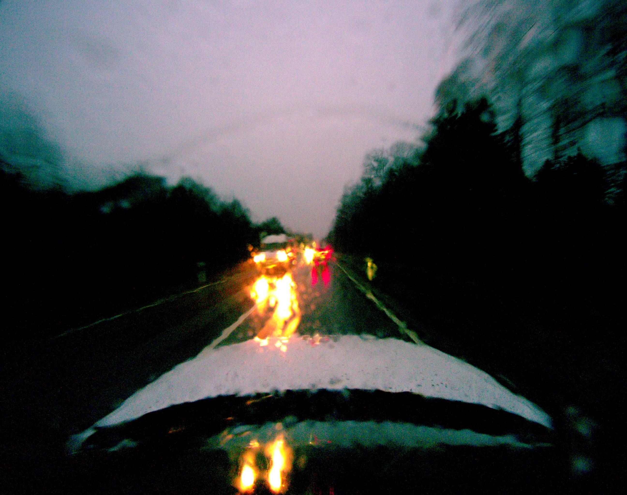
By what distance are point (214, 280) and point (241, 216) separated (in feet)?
85.6

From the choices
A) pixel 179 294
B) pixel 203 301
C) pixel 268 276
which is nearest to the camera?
pixel 179 294

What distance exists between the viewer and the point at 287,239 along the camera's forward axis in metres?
18.7

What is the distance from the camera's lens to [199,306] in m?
11.3

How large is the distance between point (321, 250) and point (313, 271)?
6.68 feet

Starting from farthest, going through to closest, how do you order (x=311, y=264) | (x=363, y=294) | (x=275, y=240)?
(x=311, y=264) → (x=275, y=240) → (x=363, y=294)

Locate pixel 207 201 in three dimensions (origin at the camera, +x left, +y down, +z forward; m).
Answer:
(10.90, -4.36, 23.21)

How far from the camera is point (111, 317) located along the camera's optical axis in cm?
581

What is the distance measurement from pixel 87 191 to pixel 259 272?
39.5 feet

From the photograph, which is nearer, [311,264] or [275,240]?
[275,240]

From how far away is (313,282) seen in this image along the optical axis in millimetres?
21183

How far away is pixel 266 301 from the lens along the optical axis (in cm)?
700

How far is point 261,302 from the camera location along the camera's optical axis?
268 inches

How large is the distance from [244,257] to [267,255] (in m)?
16.6

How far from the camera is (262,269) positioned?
55.4 feet

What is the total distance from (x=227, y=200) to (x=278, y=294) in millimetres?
13536

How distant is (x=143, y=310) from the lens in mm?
6494

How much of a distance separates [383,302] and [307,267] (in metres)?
15.0

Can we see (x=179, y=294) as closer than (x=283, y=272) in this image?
Yes

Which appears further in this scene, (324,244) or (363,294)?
(324,244)

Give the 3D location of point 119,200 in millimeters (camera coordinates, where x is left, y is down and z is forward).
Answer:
(14390, -3235, 17017)

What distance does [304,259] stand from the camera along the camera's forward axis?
21487mm

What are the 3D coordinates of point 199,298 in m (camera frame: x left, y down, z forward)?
(5.74, 2.50, 11.37)
